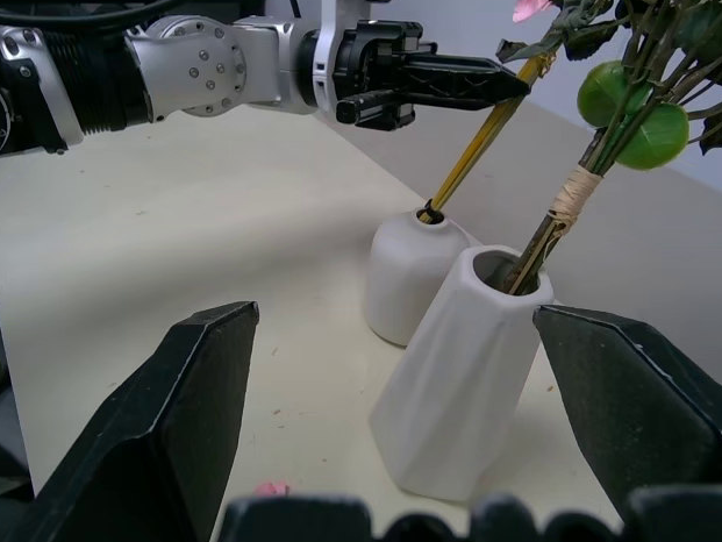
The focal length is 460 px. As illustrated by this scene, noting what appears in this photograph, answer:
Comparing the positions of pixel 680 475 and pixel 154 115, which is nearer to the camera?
pixel 680 475

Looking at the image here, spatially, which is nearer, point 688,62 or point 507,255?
point 688,62

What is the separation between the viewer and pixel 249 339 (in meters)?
0.10

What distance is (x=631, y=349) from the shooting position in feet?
0.23

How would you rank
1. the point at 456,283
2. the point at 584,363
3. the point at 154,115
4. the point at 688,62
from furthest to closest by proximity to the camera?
the point at 154,115, the point at 456,283, the point at 688,62, the point at 584,363

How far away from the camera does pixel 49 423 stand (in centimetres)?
25.2

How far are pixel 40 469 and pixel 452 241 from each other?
0.26 metres

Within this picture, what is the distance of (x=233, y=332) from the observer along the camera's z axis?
0.283ft

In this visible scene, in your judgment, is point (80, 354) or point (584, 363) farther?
point (80, 354)

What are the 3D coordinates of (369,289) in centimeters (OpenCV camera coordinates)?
(0.6, 1.3, 32.7)

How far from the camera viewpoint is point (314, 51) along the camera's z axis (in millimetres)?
278

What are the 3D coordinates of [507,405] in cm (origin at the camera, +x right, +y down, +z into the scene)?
(6.6, 6.1, 20.7)

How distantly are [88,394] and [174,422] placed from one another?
0.26 m

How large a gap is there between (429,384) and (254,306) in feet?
0.44

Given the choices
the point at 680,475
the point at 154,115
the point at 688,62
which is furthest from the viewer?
the point at 154,115

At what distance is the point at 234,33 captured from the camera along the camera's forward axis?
273mm

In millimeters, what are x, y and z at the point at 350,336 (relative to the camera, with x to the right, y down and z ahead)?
(-7, 47, 326)

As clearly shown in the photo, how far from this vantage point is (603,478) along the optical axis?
7.8cm

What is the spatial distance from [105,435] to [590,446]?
7.8 cm

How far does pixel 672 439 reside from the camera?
0.06 metres

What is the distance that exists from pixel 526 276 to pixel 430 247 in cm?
10.3

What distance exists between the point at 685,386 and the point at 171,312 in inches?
12.53

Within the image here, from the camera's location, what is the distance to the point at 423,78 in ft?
0.86
